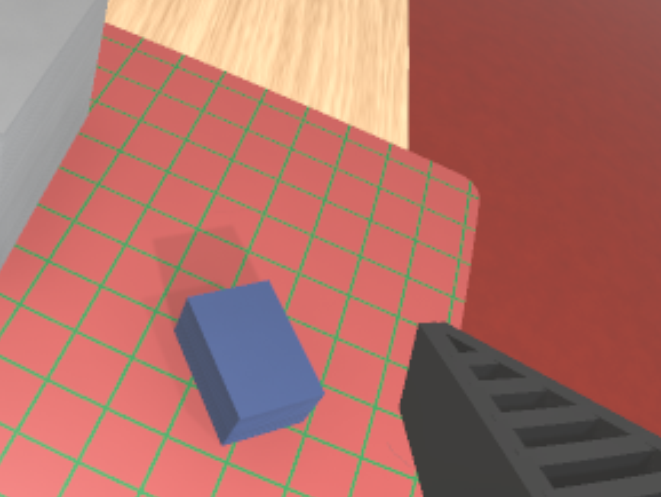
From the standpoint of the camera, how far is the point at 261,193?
1.290 feet

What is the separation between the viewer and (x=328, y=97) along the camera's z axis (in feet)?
1.506

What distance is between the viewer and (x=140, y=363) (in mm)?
313

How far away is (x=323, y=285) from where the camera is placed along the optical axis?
0.372 m

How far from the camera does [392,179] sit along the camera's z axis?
1.421ft

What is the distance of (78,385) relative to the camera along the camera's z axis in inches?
11.68

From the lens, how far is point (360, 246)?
1.296ft

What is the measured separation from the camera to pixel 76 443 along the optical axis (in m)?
0.282
